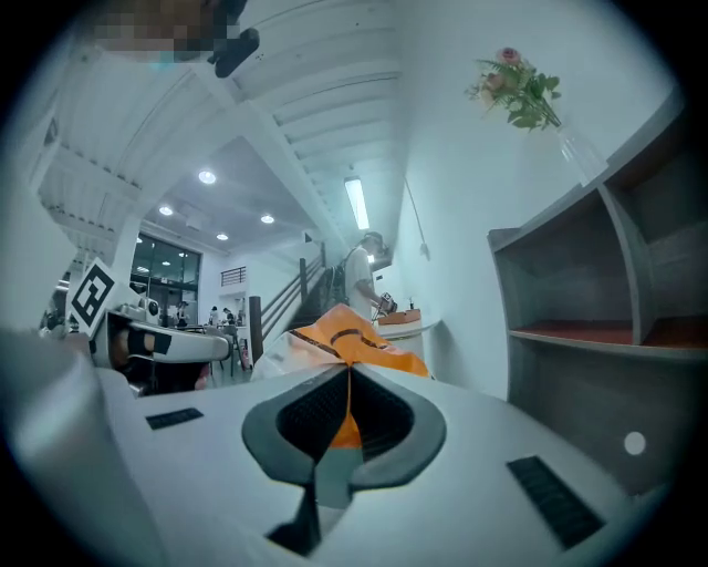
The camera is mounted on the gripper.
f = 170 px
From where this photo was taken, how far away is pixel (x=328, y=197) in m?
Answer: Around 2.52 metres.
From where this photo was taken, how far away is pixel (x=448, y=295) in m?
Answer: Around 1.07 metres.
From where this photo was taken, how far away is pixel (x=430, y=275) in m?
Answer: Around 1.42 metres.
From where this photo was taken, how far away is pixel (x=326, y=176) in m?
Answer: Around 2.08 metres.
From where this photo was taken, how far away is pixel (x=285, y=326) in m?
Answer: Around 3.68 metres.
